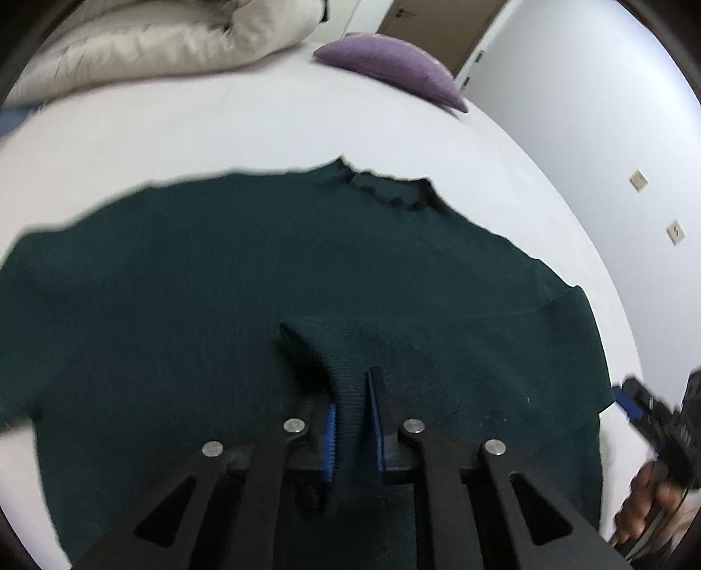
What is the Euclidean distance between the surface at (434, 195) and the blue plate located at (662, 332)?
I can't tell, because I don't see any blue plate.
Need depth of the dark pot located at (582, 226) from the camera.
This image doesn't seem to have a dark pot in it.
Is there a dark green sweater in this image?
Yes
